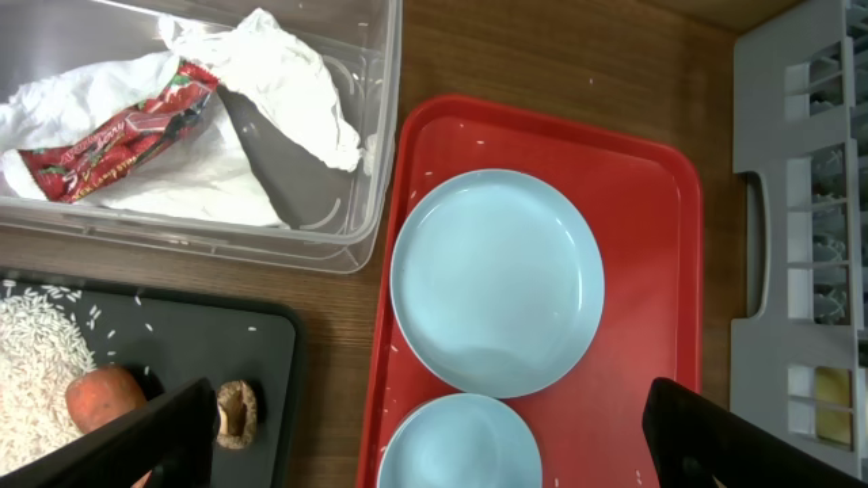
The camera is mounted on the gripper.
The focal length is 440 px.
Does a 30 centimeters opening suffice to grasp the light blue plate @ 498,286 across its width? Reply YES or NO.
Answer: YES
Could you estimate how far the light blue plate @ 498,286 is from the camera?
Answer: about 37.3 centimeters
